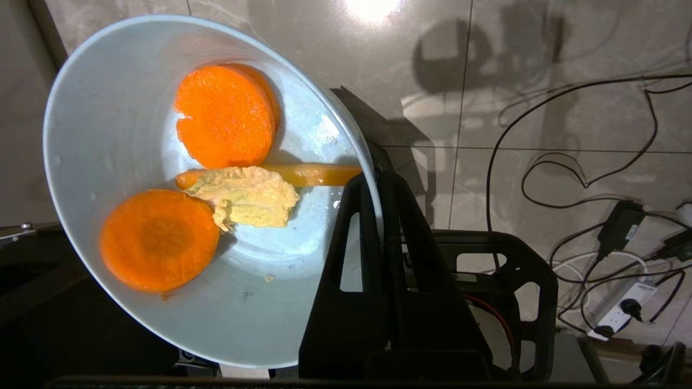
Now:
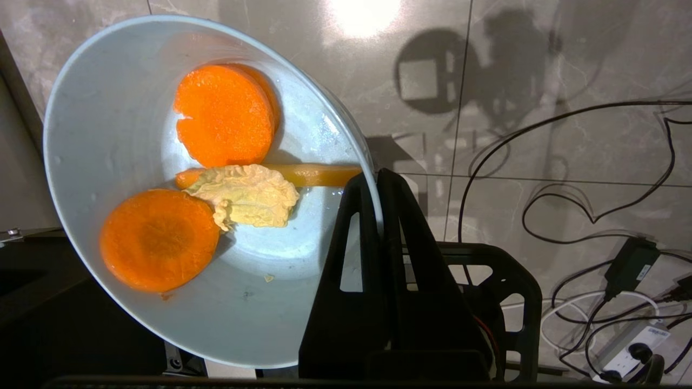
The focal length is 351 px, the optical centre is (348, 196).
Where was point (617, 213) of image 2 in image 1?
[607, 178]
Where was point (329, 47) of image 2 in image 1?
[347, 33]
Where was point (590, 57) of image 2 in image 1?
[580, 36]
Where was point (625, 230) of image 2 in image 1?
[615, 194]
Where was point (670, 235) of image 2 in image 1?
[655, 198]
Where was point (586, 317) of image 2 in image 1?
[581, 277]
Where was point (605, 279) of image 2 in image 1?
[598, 240]
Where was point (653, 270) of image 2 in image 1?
[641, 231]
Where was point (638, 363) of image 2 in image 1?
[629, 318]
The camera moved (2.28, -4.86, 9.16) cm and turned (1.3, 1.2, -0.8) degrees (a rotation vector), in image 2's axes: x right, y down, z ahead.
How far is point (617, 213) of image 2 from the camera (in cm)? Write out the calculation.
Match in image 1: (607, 178)
Lens distortion: small
With the camera's turn undone = (607, 178) rotated by (-1.3, -1.2, 0.8) degrees = (596, 190)
Disparity in y = 190 - 213 = -23 px
Pixels from centre = 190 - 196 = -6 px
Depth = (focal length * move down - pixels from centre * move ahead) / disparity = (351 * (-4.86) - (-6) * 9.16) / (-23) = (-1705.86 - (-54.96)) / (-23) = -1650.9 / (-23) = 71.8 cm
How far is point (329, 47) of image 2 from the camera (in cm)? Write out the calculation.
Match in image 1: (347, 33)
Lens distortion: small
With the camera's turn undone = (347, 33) rotated by (-1.3, -1.2, 0.8) degrees = (342, 42)
Disparity in x = 342 - 329 = 13 px
Pixels from centre = 342 - 348 = -6 px
Depth = (focal length * move right - pixels from centre * move ahead) / disparity = (351 * 2.28 - (-6) * 9.16) / 13 = (800.28 - (-54.96)) / 13 = 855.24 / 13 = 65.8 cm
